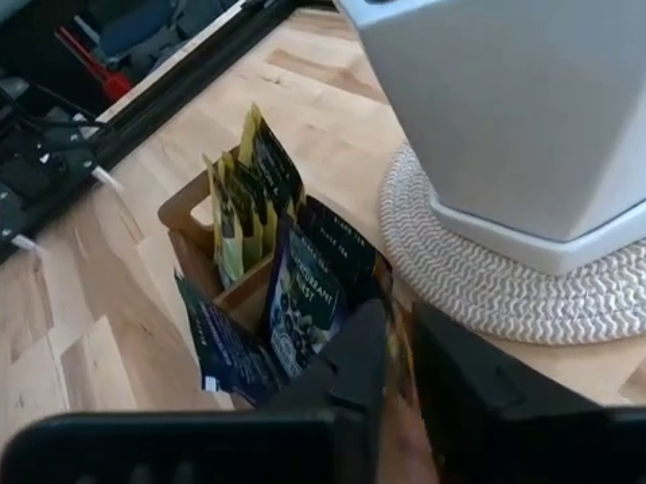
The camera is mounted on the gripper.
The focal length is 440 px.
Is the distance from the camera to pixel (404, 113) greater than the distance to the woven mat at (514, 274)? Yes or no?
no

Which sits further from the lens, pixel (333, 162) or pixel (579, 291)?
pixel (333, 162)

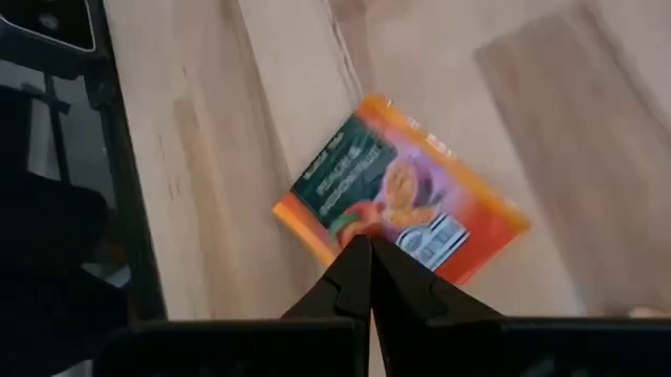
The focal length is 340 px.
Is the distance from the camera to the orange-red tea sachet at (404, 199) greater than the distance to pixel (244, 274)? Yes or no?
no

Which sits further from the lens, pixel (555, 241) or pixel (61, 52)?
pixel (61, 52)

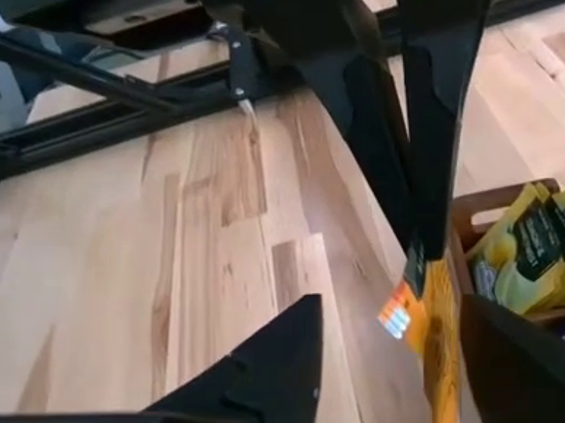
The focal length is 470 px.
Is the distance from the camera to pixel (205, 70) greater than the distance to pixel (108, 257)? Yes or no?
yes

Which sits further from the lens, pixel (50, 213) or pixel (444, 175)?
pixel (50, 213)

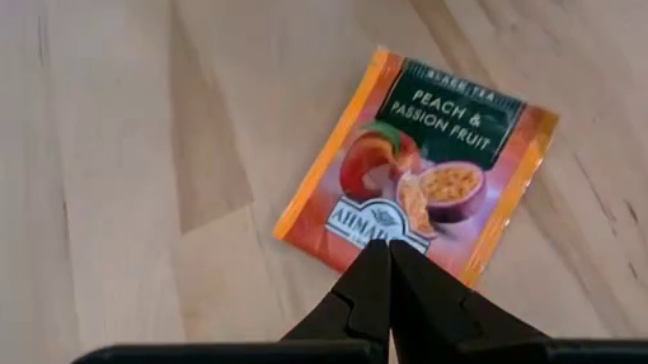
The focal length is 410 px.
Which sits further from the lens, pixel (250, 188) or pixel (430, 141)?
pixel (250, 188)

